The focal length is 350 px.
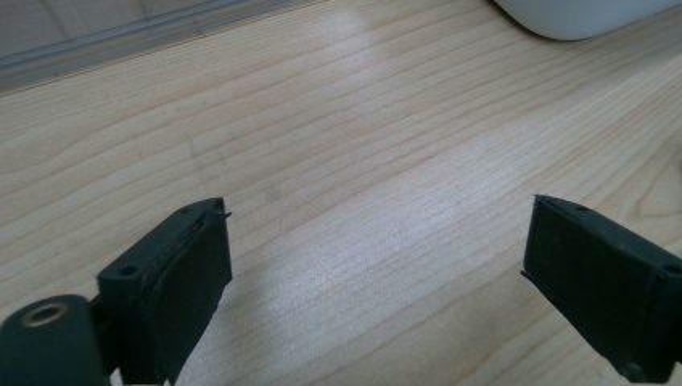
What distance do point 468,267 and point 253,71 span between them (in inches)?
4.74

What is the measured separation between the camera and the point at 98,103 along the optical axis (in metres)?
0.144

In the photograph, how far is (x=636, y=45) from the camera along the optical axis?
17.0cm

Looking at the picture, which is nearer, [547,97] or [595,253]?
[595,253]

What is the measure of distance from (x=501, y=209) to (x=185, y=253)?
10.7 cm

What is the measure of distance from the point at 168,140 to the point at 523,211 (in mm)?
138

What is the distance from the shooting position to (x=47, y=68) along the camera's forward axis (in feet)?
0.493

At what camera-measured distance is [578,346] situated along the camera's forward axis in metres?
0.106

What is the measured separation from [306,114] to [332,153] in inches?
0.86

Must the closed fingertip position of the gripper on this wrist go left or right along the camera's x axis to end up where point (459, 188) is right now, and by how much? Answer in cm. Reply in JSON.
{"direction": "right", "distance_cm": 3.5}

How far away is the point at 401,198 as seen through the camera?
129mm

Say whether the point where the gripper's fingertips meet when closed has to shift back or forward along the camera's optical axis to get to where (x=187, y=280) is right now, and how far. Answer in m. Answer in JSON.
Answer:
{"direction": "back", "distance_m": 0.042}

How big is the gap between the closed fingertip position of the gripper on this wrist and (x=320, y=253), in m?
0.022

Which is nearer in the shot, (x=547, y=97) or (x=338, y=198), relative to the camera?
(x=338, y=198)

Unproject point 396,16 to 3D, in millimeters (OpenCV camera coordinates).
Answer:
(28, -89, 175)

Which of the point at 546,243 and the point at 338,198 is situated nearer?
the point at 546,243

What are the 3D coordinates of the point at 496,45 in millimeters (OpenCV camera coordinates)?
(75, -71, 168)

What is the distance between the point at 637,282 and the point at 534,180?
77 millimetres

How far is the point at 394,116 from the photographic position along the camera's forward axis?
0.480ft

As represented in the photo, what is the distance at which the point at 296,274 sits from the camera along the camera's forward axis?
115 millimetres

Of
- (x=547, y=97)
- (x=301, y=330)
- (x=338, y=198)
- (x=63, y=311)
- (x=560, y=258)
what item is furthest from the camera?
(x=547, y=97)

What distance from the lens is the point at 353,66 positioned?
0.159 metres

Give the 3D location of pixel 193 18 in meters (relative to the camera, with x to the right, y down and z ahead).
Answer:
(-0.072, -0.085, 0.169)

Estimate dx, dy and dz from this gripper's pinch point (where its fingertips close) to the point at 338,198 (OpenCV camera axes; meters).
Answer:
(-0.011, -0.005, 0.014)

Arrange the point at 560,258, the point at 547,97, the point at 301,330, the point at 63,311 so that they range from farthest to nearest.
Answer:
the point at 547,97, the point at 301,330, the point at 560,258, the point at 63,311

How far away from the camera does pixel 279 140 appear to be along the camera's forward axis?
0.455 ft

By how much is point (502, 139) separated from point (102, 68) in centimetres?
17.5
